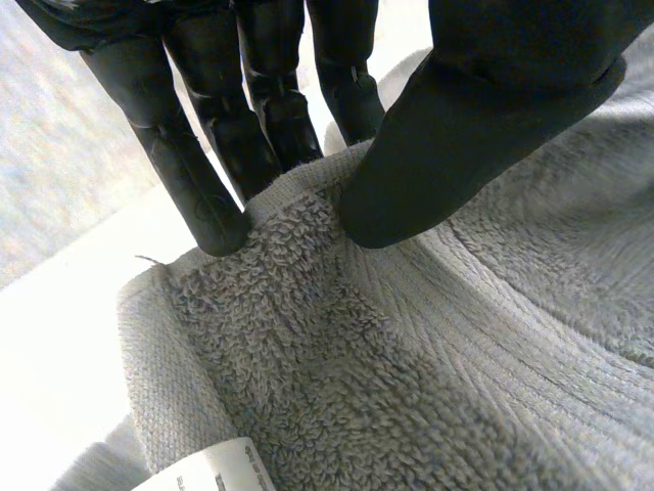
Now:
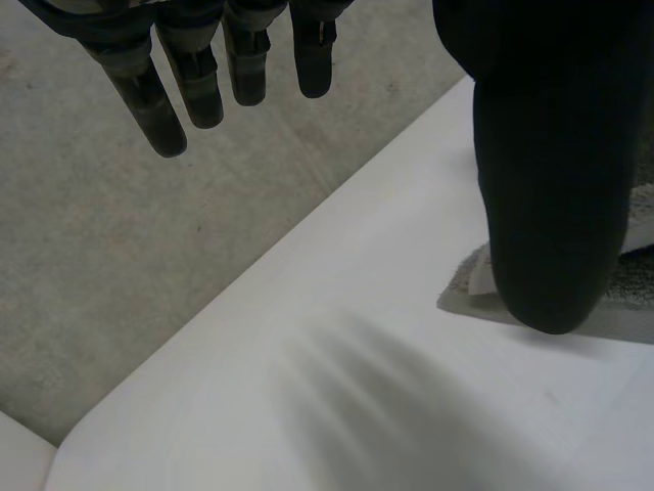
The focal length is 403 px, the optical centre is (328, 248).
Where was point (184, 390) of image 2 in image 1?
out of view
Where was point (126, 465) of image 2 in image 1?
out of view
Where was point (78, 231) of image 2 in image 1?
out of view
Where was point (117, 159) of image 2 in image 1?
out of view
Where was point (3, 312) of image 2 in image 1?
out of view
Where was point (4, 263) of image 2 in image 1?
out of view
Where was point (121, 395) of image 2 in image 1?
out of view
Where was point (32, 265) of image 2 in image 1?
out of view
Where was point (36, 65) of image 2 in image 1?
out of view
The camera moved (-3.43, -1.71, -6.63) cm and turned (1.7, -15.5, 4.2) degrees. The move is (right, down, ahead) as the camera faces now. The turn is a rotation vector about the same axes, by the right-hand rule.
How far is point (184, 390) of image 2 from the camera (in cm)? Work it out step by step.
Same point in image 1: out of view, so can't triangulate
Estimated depth ≈ 48.4 cm
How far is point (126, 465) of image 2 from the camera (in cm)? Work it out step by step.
Same point in image 1: out of view, so can't triangulate
Estimated depth ≈ 42.8 cm
